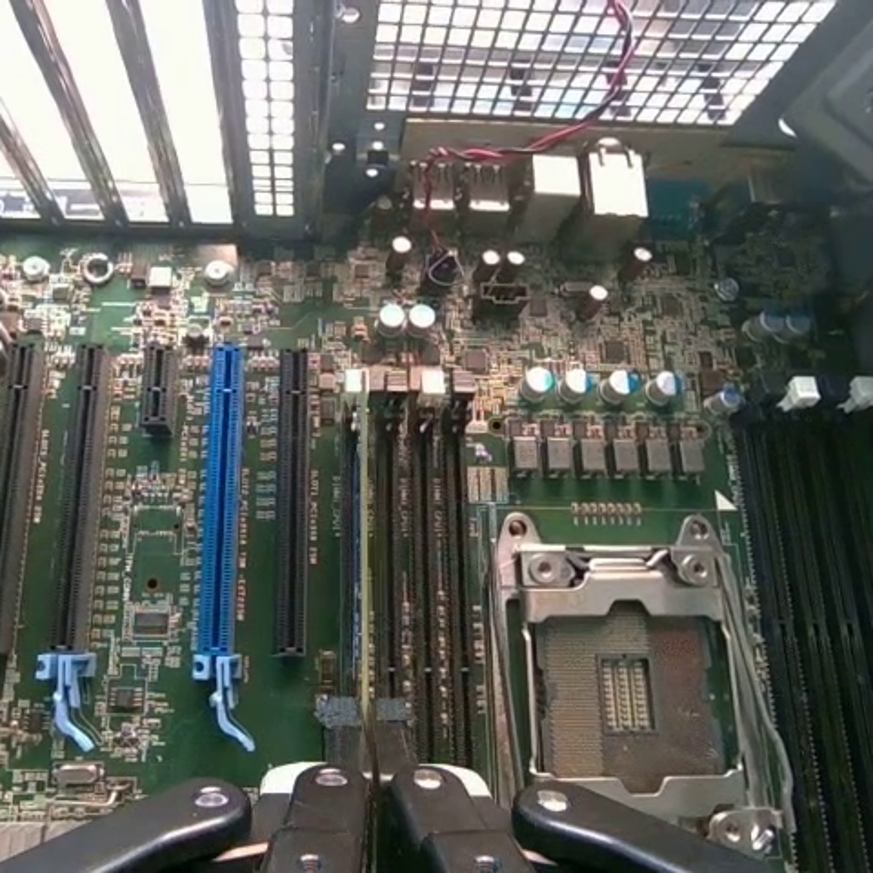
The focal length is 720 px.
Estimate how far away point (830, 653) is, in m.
0.21
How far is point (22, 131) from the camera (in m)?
0.19
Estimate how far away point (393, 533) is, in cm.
21.3
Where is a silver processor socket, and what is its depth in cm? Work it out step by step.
Position in the image: (626, 682)
Opposite edges: (491, 681), (759, 684)
Apparent size = √((759 − 491)² + (684 − 681)²) = 268 px
Physical size ≈ 7.8 cm
Distance = focal length × physical size ÷ apparent size = 720 × 7.8 ÷ 268 = 21.0 cm
